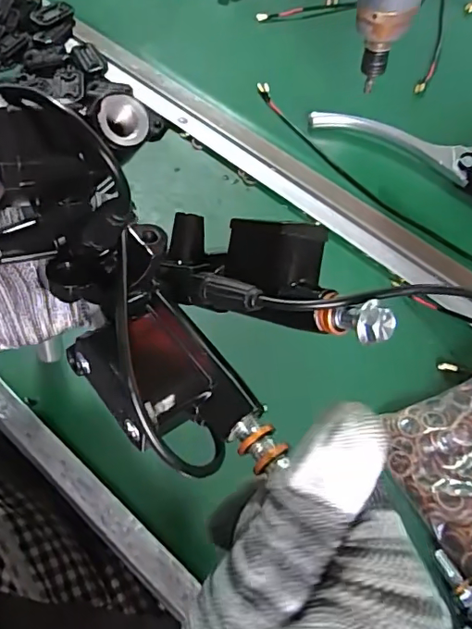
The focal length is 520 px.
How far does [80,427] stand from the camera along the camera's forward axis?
13.60 inches

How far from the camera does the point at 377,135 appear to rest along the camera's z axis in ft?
1.46

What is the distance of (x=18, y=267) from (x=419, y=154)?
1.145 feet

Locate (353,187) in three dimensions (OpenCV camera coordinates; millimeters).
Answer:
(98, -109, 435)

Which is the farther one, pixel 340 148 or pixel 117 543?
pixel 340 148

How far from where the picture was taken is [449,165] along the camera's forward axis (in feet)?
1.41

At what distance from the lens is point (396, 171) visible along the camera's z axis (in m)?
0.45

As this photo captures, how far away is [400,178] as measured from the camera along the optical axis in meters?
0.46

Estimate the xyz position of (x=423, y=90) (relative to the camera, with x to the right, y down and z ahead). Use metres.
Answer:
(0.181, -0.218, 0.494)

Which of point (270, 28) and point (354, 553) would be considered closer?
point (354, 553)

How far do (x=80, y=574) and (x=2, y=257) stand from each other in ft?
0.88

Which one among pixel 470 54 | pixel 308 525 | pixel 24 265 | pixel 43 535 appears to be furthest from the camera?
pixel 470 54

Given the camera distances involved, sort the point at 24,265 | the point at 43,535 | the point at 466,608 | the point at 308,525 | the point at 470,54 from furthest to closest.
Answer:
the point at 470,54 → the point at 43,535 → the point at 466,608 → the point at 24,265 → the point at 308,525

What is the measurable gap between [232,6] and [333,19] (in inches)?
4.29

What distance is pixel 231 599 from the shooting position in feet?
0.49

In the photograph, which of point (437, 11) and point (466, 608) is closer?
point (466, 608)

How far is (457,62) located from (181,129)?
29.5 centimetres

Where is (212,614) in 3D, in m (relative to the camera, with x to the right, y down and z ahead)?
(-0.007, 0.083, 0.151)

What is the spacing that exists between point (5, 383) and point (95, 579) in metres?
0.15

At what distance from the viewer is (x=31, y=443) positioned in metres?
0.33

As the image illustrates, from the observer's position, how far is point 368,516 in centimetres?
15.6

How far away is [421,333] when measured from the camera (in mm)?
383

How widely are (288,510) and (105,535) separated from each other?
196 millimetres
